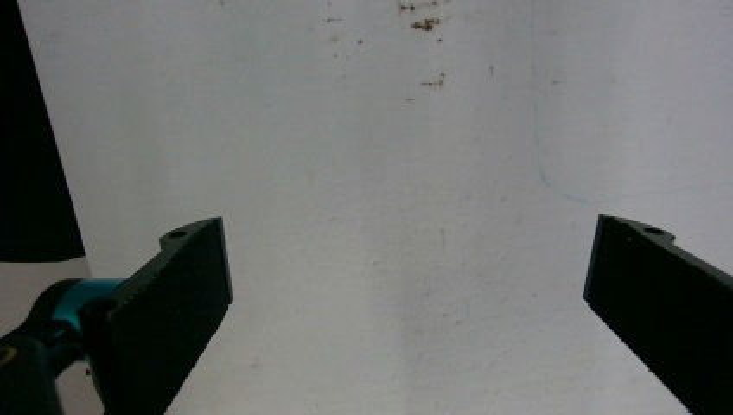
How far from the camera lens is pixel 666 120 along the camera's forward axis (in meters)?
0.228

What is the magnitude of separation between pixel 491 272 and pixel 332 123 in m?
0.141

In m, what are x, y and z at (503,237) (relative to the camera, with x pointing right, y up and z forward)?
(0.090, -0.020, 0.244)

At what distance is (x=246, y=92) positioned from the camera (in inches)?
9.02

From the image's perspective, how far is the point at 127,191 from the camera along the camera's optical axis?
24.3 cm

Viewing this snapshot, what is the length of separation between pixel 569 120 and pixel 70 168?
318 millimetres

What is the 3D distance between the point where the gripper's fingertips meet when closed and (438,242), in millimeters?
139

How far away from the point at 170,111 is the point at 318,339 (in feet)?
0.583

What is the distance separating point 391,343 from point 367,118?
0.152 metres

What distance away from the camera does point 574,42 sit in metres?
0.221

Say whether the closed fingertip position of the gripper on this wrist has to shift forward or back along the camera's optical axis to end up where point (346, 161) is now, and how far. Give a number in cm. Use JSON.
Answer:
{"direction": "forward", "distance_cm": 12.4}

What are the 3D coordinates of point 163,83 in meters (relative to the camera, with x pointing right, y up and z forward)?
(-0.124, 0.075, 0.229)

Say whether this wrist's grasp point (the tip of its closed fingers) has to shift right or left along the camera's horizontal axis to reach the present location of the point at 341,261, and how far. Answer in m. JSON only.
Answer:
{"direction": "left", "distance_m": 0.025}

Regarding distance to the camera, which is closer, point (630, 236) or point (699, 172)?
point (630, 236)

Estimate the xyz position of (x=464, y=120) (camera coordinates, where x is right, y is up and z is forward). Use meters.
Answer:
(0.060, 0.053, 0.230)

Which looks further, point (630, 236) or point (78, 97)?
point (78, 97)

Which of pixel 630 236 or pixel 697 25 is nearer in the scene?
pixel 630 236

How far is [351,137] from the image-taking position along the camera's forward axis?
233mm

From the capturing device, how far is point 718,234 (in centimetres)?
24.2

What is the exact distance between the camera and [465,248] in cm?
24.6

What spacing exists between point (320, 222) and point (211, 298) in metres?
0.153

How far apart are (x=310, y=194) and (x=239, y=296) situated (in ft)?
0.284

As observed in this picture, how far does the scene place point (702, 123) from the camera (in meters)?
0.229

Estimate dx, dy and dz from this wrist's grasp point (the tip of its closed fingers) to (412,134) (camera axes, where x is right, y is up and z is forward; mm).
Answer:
(20, 51, 120)

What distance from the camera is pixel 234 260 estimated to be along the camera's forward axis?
0.250 metres
